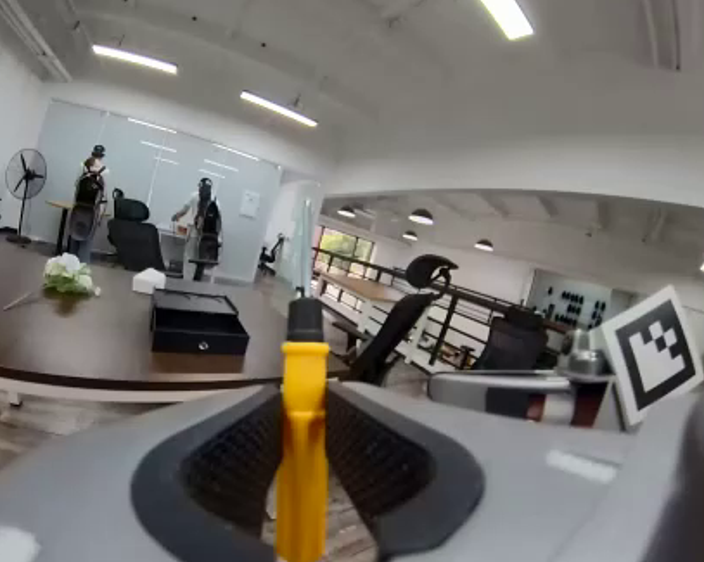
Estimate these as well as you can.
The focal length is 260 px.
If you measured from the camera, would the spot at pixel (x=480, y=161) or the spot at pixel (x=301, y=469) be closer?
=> spot at pixel (x=301, y=469)
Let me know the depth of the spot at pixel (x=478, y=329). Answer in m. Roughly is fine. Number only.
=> 2.9
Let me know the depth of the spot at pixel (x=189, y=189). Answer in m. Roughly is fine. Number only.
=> 3.5
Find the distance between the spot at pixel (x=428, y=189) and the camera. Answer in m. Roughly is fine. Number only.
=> 3.1
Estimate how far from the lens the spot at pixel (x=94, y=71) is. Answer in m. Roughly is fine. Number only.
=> 2.0
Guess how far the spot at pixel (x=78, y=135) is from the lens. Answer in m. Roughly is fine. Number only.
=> 2.2
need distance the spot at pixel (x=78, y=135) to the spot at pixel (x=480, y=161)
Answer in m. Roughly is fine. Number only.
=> 5.5
